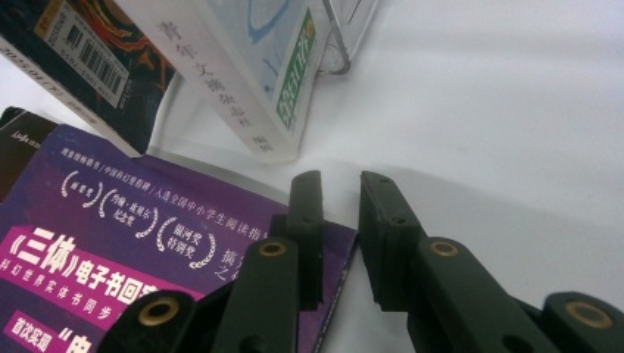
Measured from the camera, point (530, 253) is 9.2cm away.
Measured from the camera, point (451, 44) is 13.0cm away.
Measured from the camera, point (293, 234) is 7.2cm away.
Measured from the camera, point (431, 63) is 12.9cm away.
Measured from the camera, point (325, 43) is 14.1cm away.
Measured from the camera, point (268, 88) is 10.0cm away.
